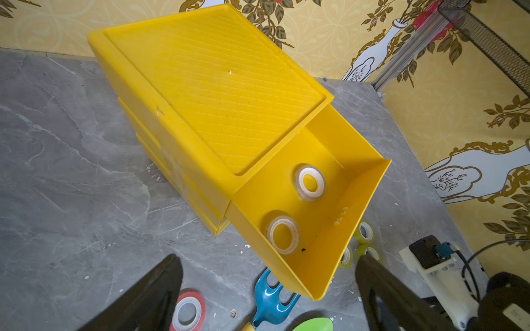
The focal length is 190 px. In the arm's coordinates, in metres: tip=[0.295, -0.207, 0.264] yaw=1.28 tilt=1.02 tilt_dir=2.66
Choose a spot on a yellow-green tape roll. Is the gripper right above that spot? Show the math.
Yellow-green tape roll: pixel (363, 233)
Going straight down, the gripper lands at: (221, 271)
Error right in the image ≈ 0.312 m
Error up in the image ≈ 0.070 m
Image right, in the arm's axes = (cos(yaw), sin(yaw)) = (cos(1.28), sin(1.28)) = (0.287, 0.958)
Image up, in the arm's axes = (-sin(yaw), cos(yaw)) = (-0.958, 0.287)
Move = error right · image right + error up · image up = 0.312 · (0.287, 0.958) + 0.070 · (-0.958, 0.287) = (0.022, 0.319) m
Target = tip + move = (0.295, -0.207) + (0.022, 0.319) = (0.317, 0.112) m
Length of the move = √(0.022² + 0.319²) = 0.320 m
Lined up (within 0.02 m)? 0.320 ≥ 0.02, so no
